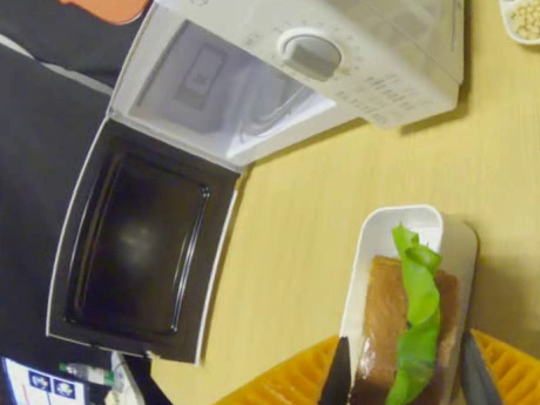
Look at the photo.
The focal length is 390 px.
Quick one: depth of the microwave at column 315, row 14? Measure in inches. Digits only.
8.1
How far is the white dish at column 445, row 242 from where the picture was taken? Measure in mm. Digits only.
192
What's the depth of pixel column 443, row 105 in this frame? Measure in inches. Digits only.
10.2
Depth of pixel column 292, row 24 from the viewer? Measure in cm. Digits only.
21.7
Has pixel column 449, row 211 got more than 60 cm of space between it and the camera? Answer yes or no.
no
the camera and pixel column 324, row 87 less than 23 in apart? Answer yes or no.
yes
